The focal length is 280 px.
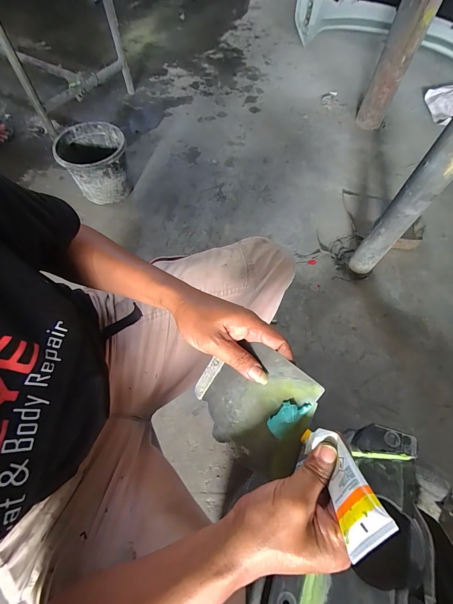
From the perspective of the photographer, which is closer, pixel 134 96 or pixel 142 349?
pixel 142 349

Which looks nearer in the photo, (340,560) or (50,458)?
(340,560)

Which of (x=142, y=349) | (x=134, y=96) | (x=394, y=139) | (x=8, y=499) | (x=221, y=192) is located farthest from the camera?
(x=134, y=96)

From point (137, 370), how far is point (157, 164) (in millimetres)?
995

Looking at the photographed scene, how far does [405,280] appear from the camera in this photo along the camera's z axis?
931 millimetres

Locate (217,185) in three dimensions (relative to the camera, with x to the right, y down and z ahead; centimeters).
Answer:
(-3.5, -45.9, 111.5)

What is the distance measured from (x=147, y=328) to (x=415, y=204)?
2.103 feet

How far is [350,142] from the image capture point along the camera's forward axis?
1.229 metres

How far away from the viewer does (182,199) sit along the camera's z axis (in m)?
1.088

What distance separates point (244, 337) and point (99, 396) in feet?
0.767

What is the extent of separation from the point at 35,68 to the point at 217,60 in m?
0.912

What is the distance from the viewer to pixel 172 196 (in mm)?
1093

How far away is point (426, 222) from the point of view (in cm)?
102.5

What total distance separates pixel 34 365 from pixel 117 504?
0.232m

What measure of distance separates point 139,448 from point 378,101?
1474 mm

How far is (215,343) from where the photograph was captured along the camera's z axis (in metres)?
0.301

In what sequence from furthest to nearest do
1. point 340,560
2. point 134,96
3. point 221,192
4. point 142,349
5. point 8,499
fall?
1. point 134,96
2. point 221,192
3. point 142,349
4. point 8,499
5. point 340,560

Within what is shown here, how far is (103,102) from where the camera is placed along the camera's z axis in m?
1.401

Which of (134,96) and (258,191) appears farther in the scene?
(134,96)

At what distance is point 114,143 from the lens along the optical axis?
1.020 metres

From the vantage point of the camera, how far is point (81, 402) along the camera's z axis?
36.6 centimetres

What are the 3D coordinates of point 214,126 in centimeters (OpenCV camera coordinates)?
(-5.4, -80.5, 129.7)

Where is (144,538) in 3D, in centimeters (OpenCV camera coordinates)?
(-10.5, 30.3, 36.2)
